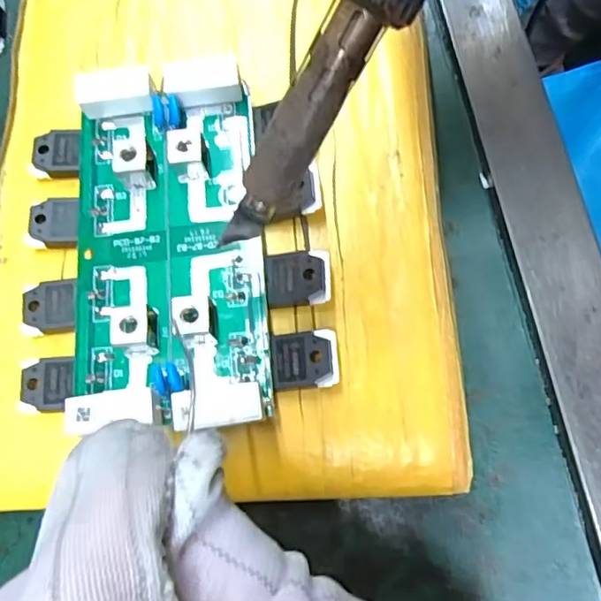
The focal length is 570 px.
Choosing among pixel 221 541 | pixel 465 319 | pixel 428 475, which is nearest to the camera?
pixel 221 541

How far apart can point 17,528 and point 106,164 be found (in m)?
0.112

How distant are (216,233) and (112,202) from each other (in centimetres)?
3.3

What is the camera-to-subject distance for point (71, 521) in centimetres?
8.3

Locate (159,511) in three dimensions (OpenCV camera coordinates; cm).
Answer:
(-2.1, 3.2, 8.6)

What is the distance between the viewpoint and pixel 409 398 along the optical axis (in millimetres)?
155

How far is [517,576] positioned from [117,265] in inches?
5.49

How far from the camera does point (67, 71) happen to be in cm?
19.3

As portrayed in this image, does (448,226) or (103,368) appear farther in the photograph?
(448,226)

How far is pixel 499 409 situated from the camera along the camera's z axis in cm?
16.7

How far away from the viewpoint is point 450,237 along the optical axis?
7.12 inches

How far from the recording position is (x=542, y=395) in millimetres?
166

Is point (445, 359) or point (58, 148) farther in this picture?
point (58, 148)

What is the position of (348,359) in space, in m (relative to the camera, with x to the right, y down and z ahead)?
(0.013, 0.016, 0.159)

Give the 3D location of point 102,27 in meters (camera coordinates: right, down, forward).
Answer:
(-0.070, -0.096, 0.199)

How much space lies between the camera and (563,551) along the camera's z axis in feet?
0.495

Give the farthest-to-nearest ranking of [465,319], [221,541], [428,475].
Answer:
[465,319] → [428,475] → [221,541]

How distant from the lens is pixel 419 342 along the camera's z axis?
159 millimetres

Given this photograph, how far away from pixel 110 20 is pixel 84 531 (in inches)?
7.09

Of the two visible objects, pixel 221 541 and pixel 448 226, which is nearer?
pixel 221 541

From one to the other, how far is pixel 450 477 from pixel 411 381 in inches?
1.07

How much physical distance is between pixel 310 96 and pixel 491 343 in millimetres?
96

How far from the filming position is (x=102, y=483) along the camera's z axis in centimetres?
9.0
